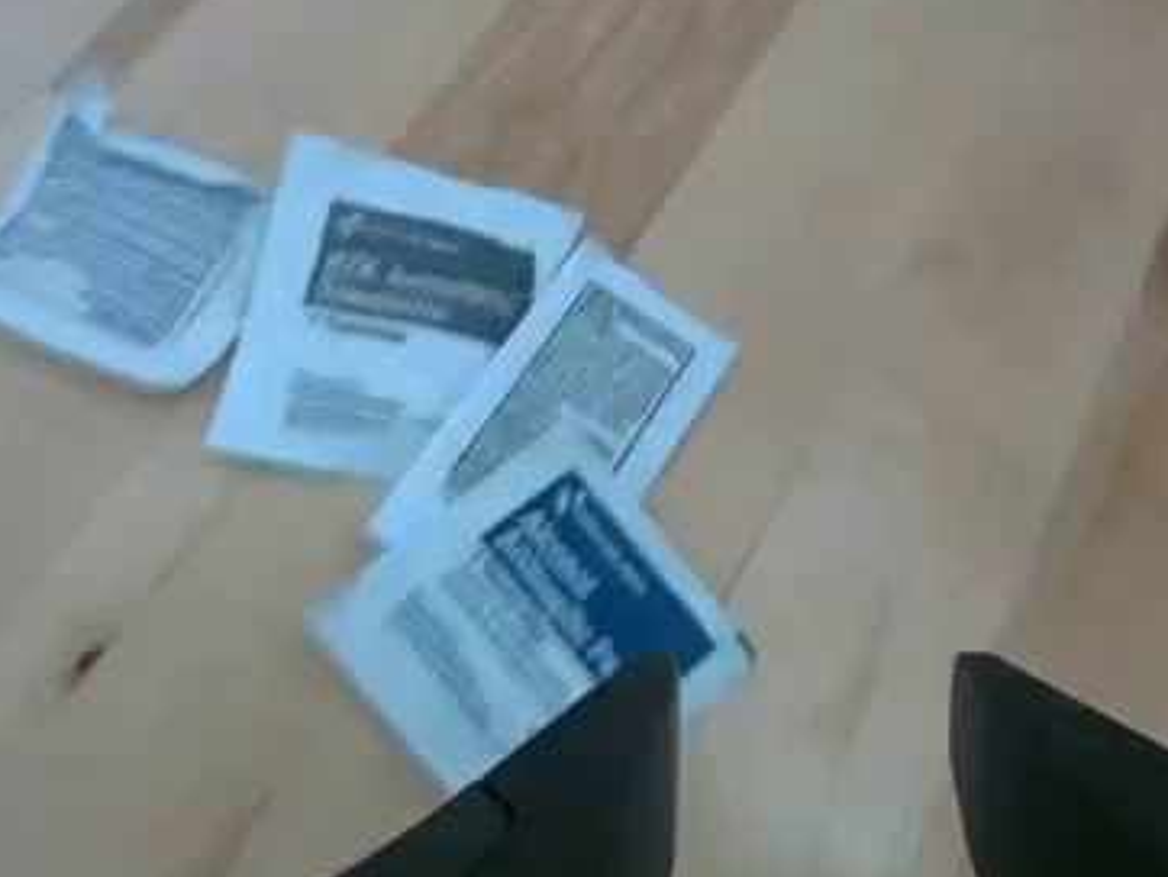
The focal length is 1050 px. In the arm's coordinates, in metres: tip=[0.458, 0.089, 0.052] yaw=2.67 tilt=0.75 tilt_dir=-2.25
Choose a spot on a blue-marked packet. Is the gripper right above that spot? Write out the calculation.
Blue-marked packet: pixel (540, 588)
Going straight down, the gripper lands at: (723, 763)
Gap right in the image ≈ -0.029 m
Gap up in the image ≈ 0.026 m
Image right, in the arm's axes = (cos(yaw), sin(yaw)) = (cos(2.67), sin(2.67)) = (-0.891, 0.454)
Image up, in the arm's axes = (-sin(yaw), cos(yaw)) = (-0.454, -0.891)
Move = gap right · image right + gap up · image up = -0.029 · (-0.891, 0.454) + 0.026 · (-0.454, -0.891) = (0.014, -0.036) m
New position = tip + move = (0.458, 0.089) + (0.014, -0.036) = (0.472, 0.053) m
Length of the move = √(0.014² + (-0.036)²) = 0.039 m
Lined up (within 0.02 m)? 0.039 ≥ 0.02, so no
